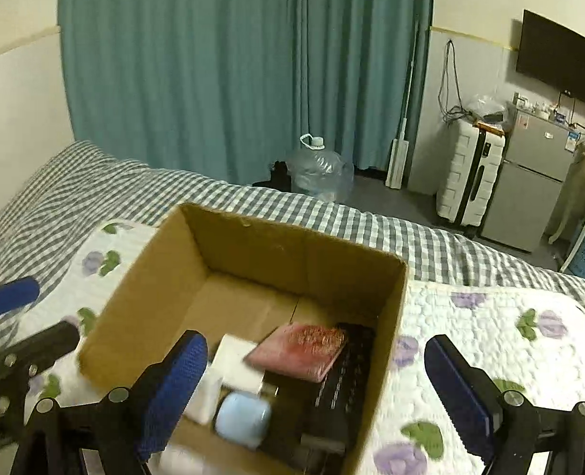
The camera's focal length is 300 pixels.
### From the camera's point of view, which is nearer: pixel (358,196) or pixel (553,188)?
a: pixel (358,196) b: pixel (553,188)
b: pixel (553,188)

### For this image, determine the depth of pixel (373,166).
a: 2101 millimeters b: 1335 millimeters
a: 2101 millimeters

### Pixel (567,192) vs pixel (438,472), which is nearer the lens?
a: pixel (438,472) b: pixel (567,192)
a: pixel (438,472)

